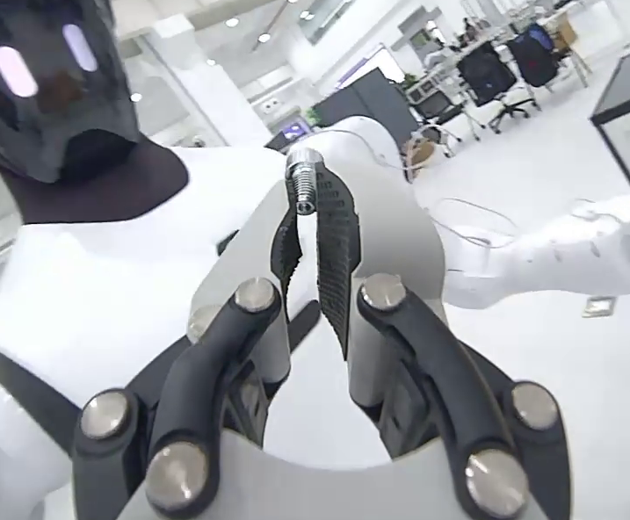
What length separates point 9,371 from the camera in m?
0.312

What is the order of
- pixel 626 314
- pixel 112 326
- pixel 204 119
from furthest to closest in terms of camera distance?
pixel 204 119 → pixel 626 314 → pixel 112 326

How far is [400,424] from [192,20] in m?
6.185

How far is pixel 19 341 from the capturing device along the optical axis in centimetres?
30.5

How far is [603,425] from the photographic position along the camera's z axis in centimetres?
127.2

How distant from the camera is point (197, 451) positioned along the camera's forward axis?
6.4cm

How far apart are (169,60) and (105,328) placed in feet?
18.480

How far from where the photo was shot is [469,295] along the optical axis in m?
0.600

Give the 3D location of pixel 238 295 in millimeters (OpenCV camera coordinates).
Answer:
(-17, 7, 89)

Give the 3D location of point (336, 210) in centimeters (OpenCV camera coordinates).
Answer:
(0.4, -1.3, 11.4)

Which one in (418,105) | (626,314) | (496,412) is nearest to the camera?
(496,412)

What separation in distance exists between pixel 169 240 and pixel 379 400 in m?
0.252

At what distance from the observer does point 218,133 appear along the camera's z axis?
510.6 cm

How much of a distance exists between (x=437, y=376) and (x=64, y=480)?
1.160ft

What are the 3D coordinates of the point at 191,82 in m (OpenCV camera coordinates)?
(-1.623, -2.199, 5.091)

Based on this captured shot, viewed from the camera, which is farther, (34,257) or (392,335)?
(34,257)

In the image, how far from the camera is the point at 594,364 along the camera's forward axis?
4.810ft

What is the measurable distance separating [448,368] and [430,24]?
7.253 meters

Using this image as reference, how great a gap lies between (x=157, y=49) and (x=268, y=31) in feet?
6.635

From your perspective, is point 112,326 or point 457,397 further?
point 112,326

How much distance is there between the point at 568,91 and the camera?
3734 mm

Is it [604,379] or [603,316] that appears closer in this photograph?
[604,379]

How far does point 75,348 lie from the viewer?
29.3 centimetres
